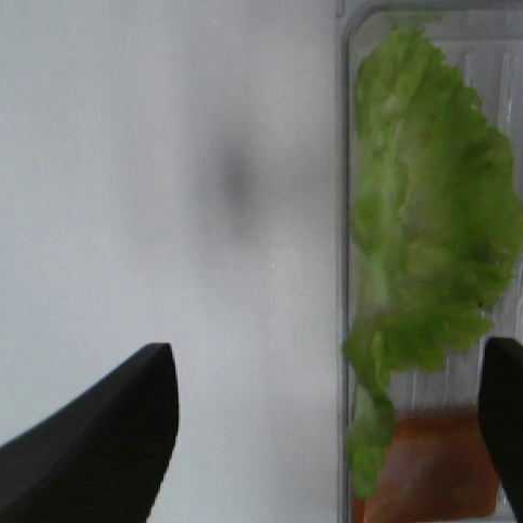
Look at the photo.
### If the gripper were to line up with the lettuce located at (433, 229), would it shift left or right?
Right, no doubt.

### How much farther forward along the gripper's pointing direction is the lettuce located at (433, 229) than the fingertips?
Close to 56 mm.

